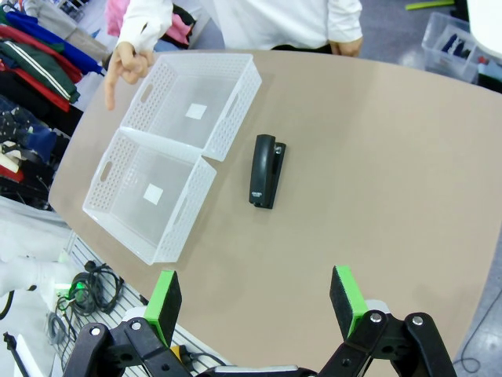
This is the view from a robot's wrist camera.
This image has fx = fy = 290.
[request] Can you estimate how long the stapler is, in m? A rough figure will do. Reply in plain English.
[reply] It's 0.11 meters long.
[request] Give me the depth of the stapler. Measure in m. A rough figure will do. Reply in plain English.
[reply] I'd say 0.45 meters.
